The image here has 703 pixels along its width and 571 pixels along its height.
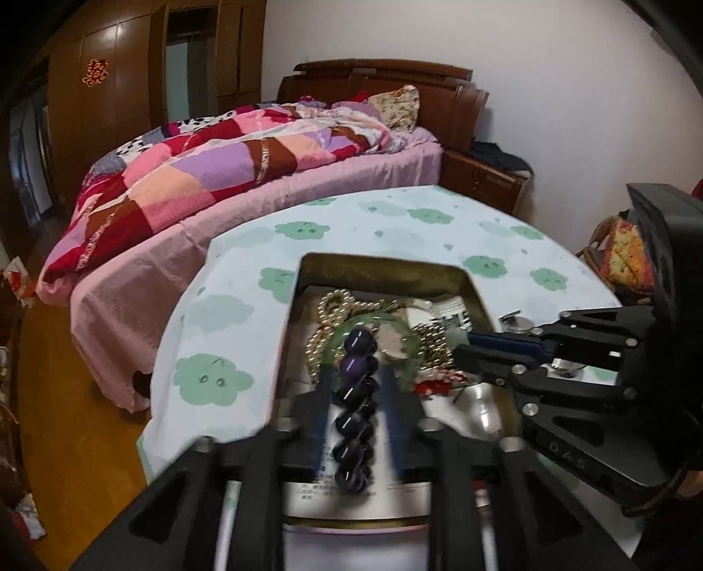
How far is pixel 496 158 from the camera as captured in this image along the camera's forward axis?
4.377 feet

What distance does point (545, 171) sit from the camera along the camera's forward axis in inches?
52.21

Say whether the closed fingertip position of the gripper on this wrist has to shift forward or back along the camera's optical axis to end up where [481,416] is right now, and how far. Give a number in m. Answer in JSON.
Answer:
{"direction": "forward", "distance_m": 0.042}

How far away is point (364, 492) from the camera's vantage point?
12.9 centimetres

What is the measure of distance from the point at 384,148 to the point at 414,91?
695mm

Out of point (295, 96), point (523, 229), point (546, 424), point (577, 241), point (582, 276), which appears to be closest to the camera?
point (546, 424)

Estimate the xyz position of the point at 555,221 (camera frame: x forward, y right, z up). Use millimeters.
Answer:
(1453, 1414, 574)

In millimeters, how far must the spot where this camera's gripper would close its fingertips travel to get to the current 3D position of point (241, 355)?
104

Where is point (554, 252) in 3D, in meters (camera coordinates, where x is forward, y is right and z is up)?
(0.355, 0.333, 0.083)

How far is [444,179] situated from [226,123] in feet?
4.23

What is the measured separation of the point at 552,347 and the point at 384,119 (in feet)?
5.72

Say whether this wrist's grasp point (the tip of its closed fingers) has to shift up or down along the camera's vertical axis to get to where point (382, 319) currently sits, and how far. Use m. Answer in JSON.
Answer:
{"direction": "up", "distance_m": 0.023}

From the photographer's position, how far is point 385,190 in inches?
16.89

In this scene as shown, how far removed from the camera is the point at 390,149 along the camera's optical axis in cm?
120.3

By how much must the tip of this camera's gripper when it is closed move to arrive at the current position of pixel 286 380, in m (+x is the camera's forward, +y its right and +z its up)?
(0.050, -0.047, -0.020)

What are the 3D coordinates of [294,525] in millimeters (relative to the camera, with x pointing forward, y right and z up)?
(106, -32, -119)

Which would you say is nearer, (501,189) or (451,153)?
(501,189)

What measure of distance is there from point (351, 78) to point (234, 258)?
7.332 ft

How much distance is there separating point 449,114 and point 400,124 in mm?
342

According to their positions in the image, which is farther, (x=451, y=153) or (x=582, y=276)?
(x=451, y=153)

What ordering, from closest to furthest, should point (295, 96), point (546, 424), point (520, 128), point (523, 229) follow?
point (546, 424) → point (523, 229) → point (520, 128) → point (295, 96)

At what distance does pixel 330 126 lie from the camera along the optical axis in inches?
44.08

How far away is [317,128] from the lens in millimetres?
1063

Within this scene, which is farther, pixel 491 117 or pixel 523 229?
pixel 491 117

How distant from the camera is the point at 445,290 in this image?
253mm

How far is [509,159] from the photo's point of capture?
4.366 feet

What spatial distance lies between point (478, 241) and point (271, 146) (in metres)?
0.82
